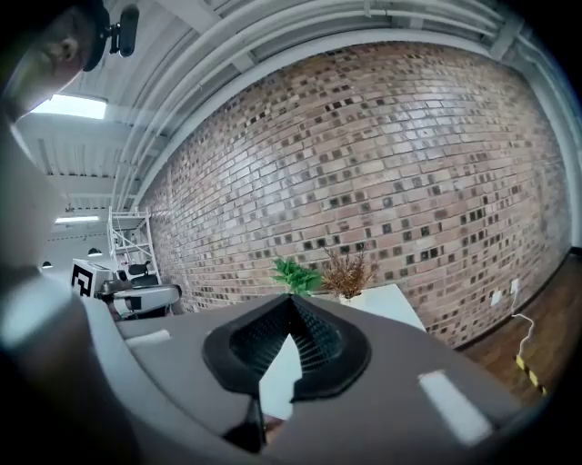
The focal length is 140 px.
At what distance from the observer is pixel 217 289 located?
1025 mm

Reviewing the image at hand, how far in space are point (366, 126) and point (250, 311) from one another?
861mm

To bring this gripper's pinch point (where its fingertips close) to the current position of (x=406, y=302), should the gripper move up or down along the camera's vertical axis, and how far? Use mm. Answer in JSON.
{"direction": "down", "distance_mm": 243}

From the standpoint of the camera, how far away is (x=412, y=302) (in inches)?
21.36

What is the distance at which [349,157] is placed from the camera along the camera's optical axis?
2.017 ft

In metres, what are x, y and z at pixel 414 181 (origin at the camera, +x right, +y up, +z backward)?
(0.582, 0.229, -0.514)

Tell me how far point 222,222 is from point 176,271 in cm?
105.4

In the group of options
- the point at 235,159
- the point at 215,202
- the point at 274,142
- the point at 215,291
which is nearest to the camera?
the point at 274,142

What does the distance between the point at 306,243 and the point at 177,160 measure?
163.2cm

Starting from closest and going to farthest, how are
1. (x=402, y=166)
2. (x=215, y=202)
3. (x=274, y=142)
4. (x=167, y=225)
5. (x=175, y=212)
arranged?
(x=402, y=166)
(x=274, y=142)
(x=215, y=202)
(x=175, y=212)
(x=167, y=225)

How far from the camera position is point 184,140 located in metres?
1.110

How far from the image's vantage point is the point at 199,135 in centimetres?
100.5

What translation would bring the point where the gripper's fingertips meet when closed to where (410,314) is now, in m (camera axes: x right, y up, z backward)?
(0.426, -0.253, -0.245)

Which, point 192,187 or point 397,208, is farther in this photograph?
point 192,187

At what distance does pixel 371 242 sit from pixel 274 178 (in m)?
0.627

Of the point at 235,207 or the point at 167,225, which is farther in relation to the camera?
the point at 167,225

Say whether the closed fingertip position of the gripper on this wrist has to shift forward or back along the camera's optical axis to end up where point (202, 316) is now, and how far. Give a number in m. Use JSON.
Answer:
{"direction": "back", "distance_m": 0.048}

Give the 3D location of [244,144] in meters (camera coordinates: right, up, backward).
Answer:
(-0.331, 0.575, -0.827)

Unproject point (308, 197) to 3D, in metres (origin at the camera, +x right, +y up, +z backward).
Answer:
(0.084, 0.164, -0.707)

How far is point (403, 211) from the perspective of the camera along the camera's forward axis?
1.799 ft

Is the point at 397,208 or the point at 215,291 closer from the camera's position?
the point at 397,208

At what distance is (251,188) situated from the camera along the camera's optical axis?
826 mm

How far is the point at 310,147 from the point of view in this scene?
67.8 centimetres

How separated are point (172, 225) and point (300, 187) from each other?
148.6 centimetres

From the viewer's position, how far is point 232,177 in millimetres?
876

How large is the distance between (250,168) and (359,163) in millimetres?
640

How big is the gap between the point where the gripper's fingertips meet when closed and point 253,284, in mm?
881
